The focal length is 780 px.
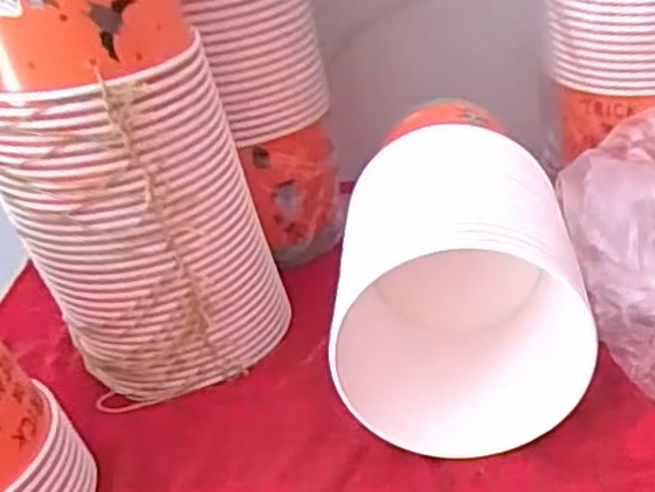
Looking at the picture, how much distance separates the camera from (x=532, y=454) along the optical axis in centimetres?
49.4

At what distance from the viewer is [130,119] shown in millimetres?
548

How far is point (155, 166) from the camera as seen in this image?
1.854ft

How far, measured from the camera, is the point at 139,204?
572 mm

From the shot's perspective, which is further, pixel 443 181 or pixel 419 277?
pixel 419 277

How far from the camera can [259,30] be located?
702mm

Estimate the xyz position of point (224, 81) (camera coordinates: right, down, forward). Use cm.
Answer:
(-7.5, -12.5, 68.7)

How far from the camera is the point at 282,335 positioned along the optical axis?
0.693m

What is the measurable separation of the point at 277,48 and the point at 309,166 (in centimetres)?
10.3

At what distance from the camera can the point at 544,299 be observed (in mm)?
573

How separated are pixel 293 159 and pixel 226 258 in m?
0.147

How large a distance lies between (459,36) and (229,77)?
32.3 cm

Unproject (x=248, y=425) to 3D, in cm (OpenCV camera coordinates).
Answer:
(-5.7, 13.5, 59.1)

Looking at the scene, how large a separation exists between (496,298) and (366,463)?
0.533 feet

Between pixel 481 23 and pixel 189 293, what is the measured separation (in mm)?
480

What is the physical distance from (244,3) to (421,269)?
256 mm

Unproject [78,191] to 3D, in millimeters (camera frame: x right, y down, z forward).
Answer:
(-156, -30, 568)

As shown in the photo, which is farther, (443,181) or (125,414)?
(125,414)

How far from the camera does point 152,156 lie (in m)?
0.562

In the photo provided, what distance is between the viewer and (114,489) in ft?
1.863
